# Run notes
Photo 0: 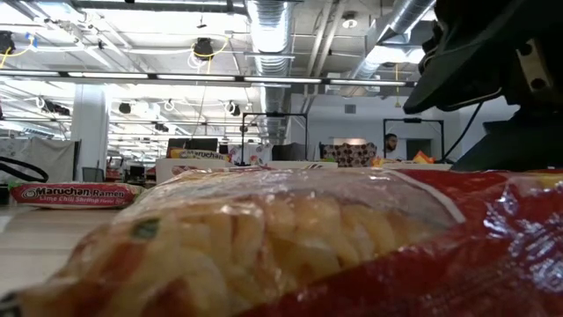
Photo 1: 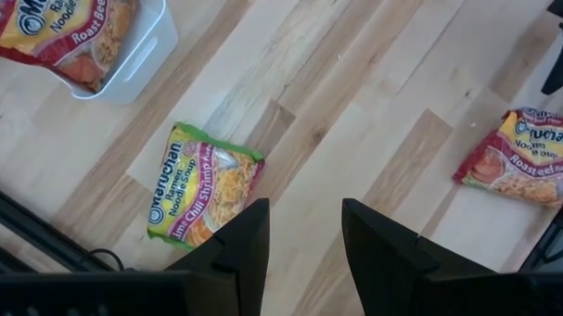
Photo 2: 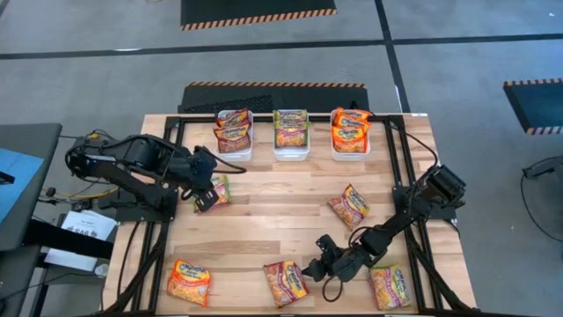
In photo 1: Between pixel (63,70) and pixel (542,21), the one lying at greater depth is pixel (542,21).
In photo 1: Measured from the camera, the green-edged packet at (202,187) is 347 millimetres away.
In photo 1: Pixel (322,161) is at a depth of 391 millimetres.
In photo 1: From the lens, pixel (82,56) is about 313 millimetres away.
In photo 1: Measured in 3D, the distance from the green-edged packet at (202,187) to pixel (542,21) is 506 millimetres.
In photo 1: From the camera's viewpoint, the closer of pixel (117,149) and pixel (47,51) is pixel (47,51).
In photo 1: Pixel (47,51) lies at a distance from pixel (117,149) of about 128 millimetres.
